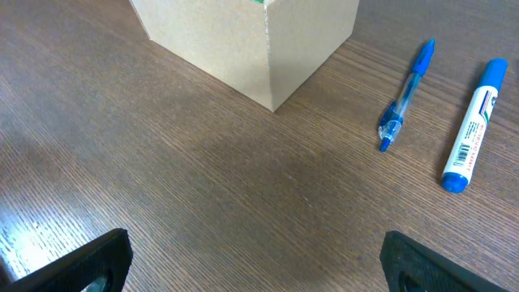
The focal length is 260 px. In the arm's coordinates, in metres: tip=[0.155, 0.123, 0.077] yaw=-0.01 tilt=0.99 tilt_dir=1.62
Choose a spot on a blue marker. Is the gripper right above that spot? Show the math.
Blue marker: pixel (458, 169)
Where the gripper would land: (270, 271)
Error right in the picture ≈ 0.131 m
Error up in the picture ≈ 0.060 m
Picture right, in the arm's axes = (cos(yaw), sin(yaw)) = (cos(-0.01), sin(-0.01)) = (1.000, -0.010)
Picture up, in the arm's axes = (-sin(yaw), cos(yaw)) = (0.010, 1.000)
Move = error right × picture right + error up × picture up = 0.131 × (1.000, -0.010) + 0.060 × (0.010, 1.000) = (0.132, 0.059) m
Goal = tip + move = (0.155, 0.123) + (0.132, 0.059) = (0.287, 0.182) m
Length of the move = √(0.132² + 0.059²) = 0.145 m
Lined up (within 0.02 m)? 0.145 ≥ 0.02, so no
